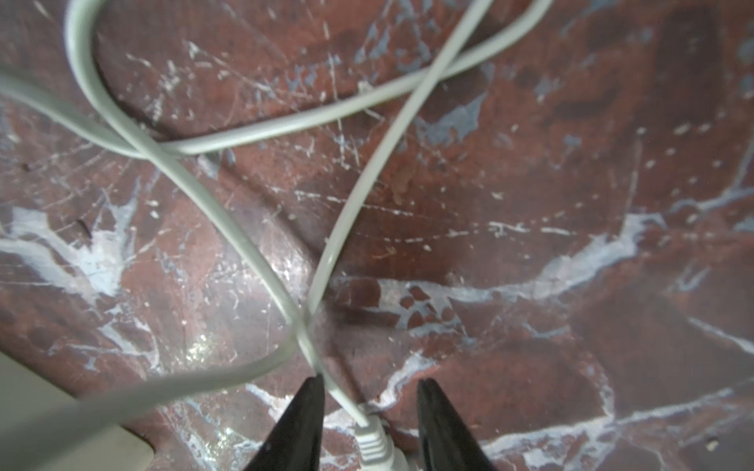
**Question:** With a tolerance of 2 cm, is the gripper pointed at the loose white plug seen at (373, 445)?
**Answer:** no

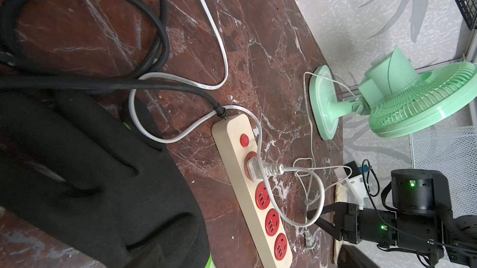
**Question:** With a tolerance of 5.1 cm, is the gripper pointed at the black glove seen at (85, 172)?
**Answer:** no

